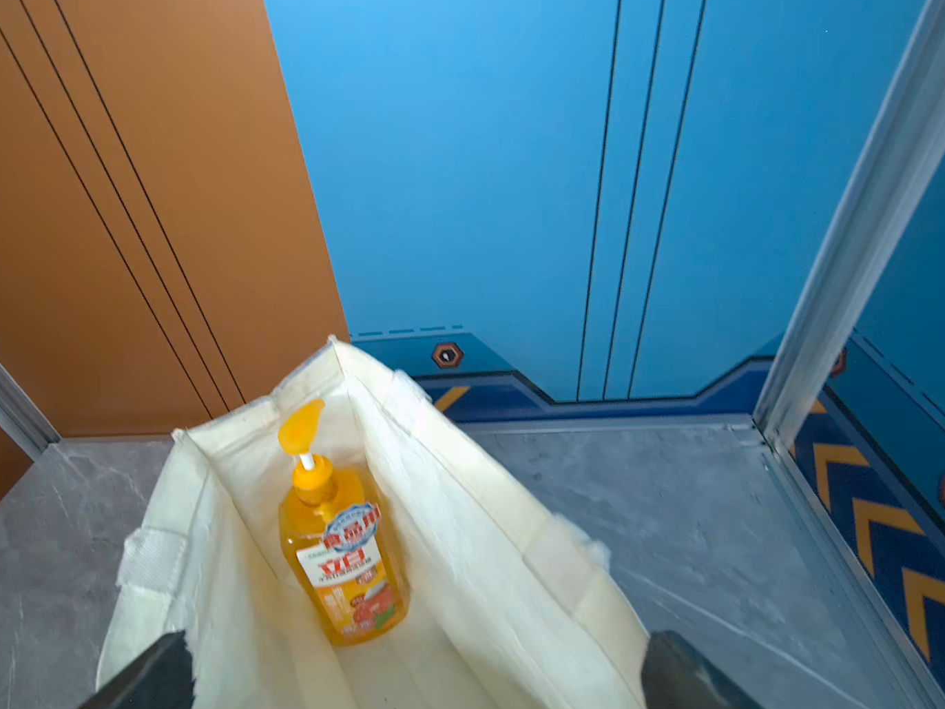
Prompt: Looking across the image horizontally, which side of the gripper fingers is the yellow-capped orange plastic bottle on?
Response: left

Prompt: which direction does the yellow cap near (301, 427) have to move sideways to be centered in the pic?
Response: right

Prompt: For reaching the yellow cap near (301, 427), does the yellow-capped orange plastic bottle go up or down in the picture?
Response: up

